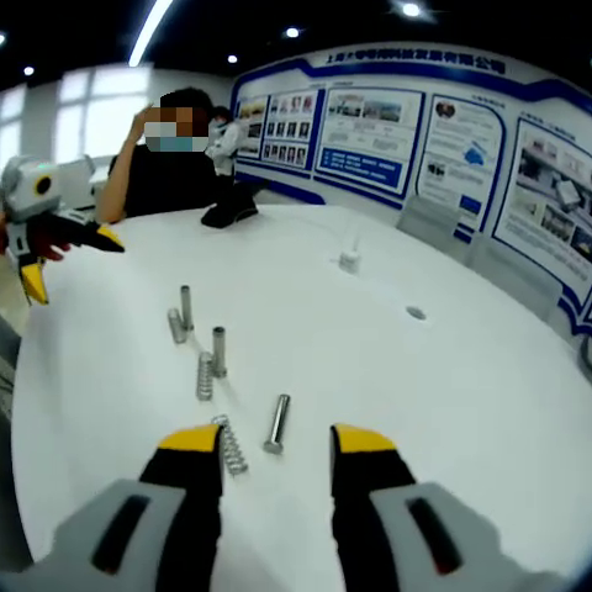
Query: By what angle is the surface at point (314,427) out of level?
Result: 0 deg
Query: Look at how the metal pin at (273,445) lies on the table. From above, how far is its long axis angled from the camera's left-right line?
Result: 85 deg
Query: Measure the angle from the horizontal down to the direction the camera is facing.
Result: 30 deg
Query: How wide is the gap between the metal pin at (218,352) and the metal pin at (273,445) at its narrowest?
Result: 6.0 cm
